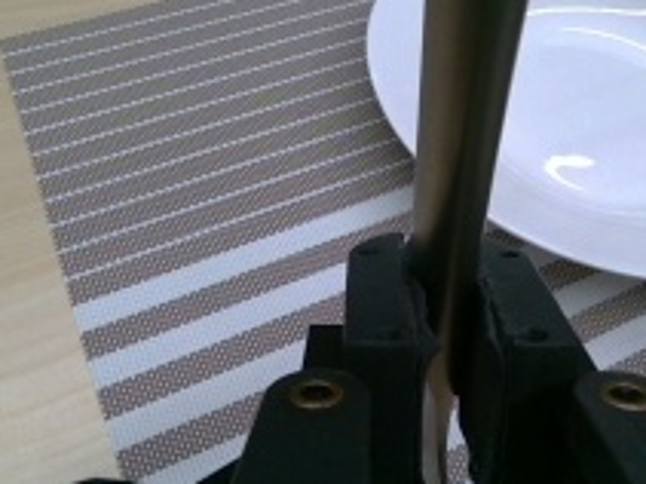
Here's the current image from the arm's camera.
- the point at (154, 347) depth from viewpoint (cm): 23.3
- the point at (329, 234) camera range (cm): 25.9
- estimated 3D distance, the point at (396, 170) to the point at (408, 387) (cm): 20.7
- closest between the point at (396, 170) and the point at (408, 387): point at (408, 387)
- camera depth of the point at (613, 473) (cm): 6.0
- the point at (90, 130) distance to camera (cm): 28.8
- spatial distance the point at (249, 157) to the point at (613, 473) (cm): 23.5
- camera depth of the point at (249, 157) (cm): 28.1
